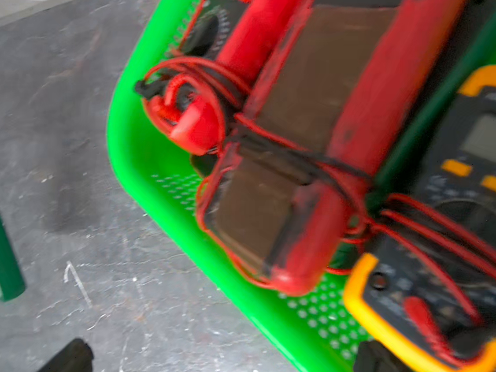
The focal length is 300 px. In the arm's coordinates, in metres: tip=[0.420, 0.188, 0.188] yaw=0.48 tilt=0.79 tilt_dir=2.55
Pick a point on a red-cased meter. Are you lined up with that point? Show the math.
Red-cased meter: at (340, 82)
Going straight down, the gripper lands at: (297, 306)
Offset right in the image ~ 0.034 m
Offset up in the image ~ 0.107 m
Image right, in the arm's axes = (cos(yaw), sin(yaw)) = (cos(0.48), sin(0.48)) = (0.887, 0.462)
Image up, in the arm's axes = (-sin(yaw), cos(yaw)) = (-0.462, 0.887)
Move = offset right * image right + offset up * image up = 0.034 * (0.887, 0.462) + 0.107 * (-0.462, 0.887) = (-0.019, 0.111) m
New position = tip + move = (0.420, 0.188) + (-0.019, 0.111) = (0.401, 0.299) m
Length of the move = sqrt((-0.019)**2 + 0.111**2) = 0.113 m
Lined up (within 0.02 m)? 0.113 >= 0.02, so no
